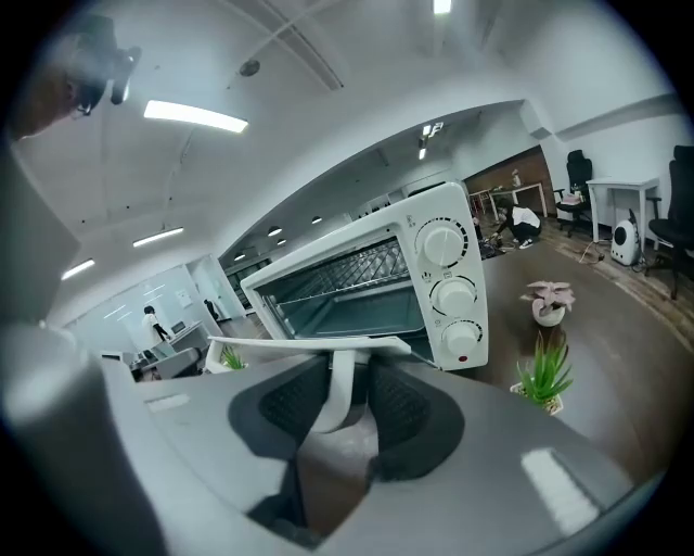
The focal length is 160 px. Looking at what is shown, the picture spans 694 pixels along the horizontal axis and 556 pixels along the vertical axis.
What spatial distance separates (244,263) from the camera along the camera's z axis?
4954 mm

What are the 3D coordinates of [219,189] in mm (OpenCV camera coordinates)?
(-3056, -2028, 2984)

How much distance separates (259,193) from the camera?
288.7 centimetres

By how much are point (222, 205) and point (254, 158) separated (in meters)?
1.532

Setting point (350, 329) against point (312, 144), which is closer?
point (350, 329)

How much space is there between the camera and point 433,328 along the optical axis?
0.637ft

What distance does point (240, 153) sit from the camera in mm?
2454

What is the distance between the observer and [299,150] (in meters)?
2.337

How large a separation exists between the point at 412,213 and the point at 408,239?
0.027m

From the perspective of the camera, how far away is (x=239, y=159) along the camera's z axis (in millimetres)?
2527

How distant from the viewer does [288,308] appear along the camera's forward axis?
1.291 feet

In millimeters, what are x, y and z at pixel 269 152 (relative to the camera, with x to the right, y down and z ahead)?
(-1480, -2279, 2427)

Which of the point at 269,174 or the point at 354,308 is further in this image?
the point at 269,174

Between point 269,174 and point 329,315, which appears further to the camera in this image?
point 269,174

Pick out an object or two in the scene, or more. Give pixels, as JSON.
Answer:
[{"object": "white handle post", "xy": [338, 392]}]

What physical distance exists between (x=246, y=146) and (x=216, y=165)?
82.6cm

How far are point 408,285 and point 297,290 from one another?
298 mm

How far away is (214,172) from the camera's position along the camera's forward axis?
2.594 metres
